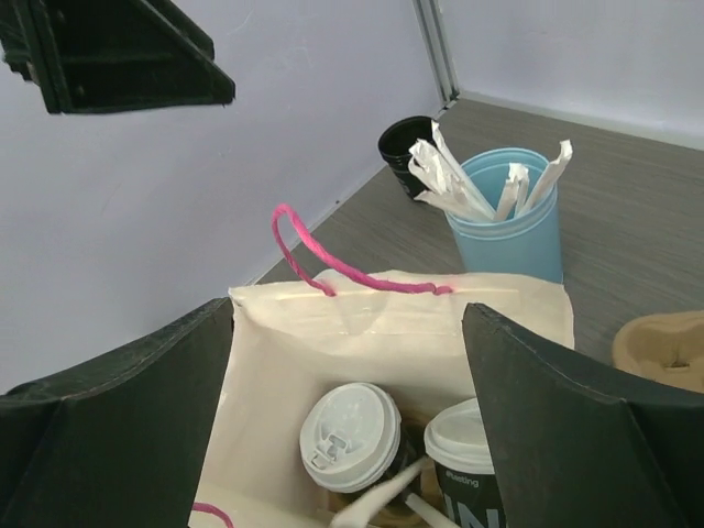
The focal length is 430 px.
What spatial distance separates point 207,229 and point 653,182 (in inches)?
24.76

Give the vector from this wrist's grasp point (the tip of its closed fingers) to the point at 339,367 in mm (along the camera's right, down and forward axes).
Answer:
(-9, 66, 197)

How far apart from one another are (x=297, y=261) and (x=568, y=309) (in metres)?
0.539

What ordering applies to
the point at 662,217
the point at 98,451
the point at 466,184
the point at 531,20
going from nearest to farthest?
the point at 98,451, the point at 466,184, the point at 662,217, the point at 531,20

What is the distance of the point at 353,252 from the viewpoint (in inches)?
25.81

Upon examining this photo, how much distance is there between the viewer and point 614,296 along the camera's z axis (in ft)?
1.501

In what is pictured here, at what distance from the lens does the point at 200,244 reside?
2.278 feet

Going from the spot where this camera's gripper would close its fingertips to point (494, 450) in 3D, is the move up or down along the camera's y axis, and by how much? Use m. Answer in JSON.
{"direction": "down", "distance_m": 0.034}

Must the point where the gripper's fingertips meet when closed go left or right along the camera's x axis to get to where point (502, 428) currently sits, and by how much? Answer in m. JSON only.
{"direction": "right", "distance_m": 0.042}

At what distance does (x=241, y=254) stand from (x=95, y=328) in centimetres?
25.0

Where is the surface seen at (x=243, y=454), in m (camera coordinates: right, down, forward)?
(-0.078, 0.135, 0.302)

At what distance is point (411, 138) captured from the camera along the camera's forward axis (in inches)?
25.42

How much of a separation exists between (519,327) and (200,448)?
96 millimetres

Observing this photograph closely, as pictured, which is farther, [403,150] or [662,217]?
[403,150]

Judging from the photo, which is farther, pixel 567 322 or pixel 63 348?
pixel 63 348

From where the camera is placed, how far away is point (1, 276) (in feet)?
1.811

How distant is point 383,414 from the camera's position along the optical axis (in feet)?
1.115

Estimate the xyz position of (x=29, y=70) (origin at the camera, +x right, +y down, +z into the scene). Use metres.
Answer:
(-0.154, -0.092, 0.203)

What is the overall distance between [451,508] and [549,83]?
2.109 feet

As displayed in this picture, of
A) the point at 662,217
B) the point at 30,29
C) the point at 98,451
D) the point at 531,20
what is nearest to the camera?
the point at 98,451

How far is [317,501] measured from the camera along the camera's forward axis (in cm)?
37.1

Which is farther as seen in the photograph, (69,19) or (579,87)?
(579,87)

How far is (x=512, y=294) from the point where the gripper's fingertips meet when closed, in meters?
0.103

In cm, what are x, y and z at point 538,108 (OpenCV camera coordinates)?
(30.7, -25.8, 71.1)

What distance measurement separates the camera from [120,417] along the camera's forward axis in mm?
80

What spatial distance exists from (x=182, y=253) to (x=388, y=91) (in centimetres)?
45.7

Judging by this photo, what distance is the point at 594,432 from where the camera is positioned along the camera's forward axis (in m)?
0.070
